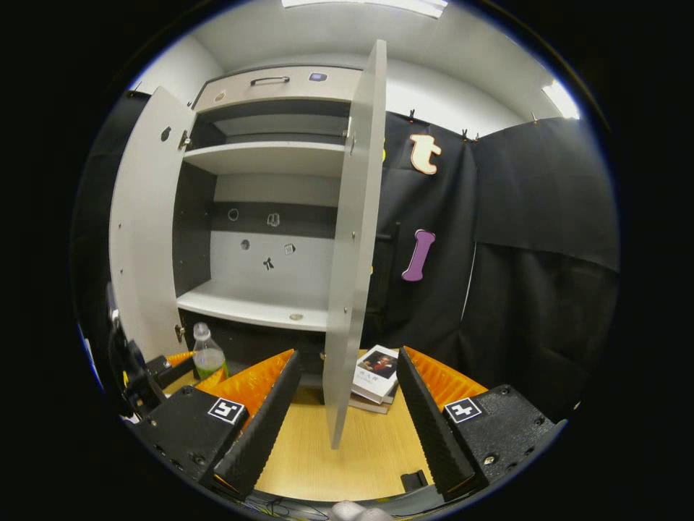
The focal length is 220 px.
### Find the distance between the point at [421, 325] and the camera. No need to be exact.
113 centimetres

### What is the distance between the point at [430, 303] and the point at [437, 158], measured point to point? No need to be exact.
90 centimetres

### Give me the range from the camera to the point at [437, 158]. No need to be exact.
97 centimetres

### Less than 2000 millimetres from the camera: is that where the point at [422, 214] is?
yep

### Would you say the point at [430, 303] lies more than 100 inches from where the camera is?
nope

